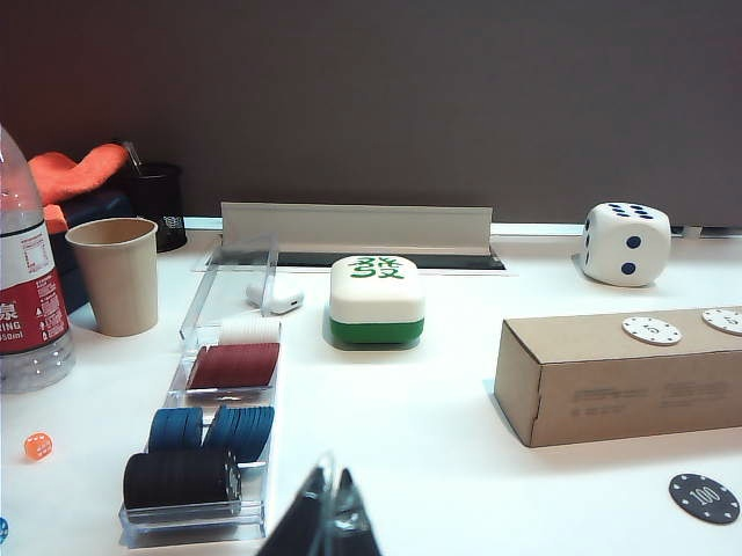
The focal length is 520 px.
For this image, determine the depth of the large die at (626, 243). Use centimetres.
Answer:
about 60.3 centimetres
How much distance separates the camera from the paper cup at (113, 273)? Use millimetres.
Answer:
about 460 millimetres
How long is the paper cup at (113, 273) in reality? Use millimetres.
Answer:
about 110 millimetres
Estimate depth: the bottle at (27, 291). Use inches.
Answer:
about 15.0 inches
